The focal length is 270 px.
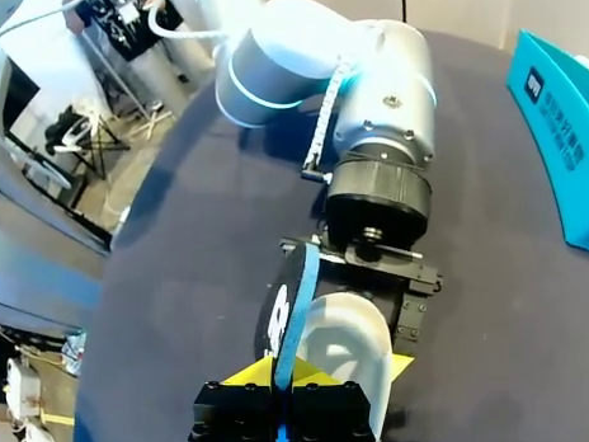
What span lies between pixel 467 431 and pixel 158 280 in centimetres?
39.0

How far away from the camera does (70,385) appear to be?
981 mm

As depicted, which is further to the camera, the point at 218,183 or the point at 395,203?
the point at 218,183

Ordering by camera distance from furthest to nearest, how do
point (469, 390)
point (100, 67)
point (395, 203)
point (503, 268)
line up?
point (100, 67)
point (503, 268)
point (469, 390)
point (395, 203)

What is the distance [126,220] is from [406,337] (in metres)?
0.409

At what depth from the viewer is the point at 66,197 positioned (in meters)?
1.724

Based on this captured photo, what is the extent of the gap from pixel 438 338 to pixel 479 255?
0.332 ft

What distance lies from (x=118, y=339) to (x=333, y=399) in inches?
12.77

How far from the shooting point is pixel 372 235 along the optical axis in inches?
6.22

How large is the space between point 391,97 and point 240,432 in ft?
0.798

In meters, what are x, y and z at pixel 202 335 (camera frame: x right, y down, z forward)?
(-0.098, 0.120, 0.253)

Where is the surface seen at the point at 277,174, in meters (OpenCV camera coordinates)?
(-0.021, -0.059, 0.337)

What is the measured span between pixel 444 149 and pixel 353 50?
186 millimetres

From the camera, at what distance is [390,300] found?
0.773ft

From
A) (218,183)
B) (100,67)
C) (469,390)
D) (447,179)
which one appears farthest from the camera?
(100,67)

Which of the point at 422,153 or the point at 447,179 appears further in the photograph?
the point at 447,179

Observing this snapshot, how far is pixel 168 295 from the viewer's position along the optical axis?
0.285 meters

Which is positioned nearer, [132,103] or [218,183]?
[218,183]

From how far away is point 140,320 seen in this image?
0.904 feet

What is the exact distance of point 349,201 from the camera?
0.483ft

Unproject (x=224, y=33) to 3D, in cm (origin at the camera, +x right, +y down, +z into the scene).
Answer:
(-7.7, -22.3, 24.9)

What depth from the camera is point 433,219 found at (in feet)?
0.878

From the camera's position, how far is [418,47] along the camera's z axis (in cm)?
22.7
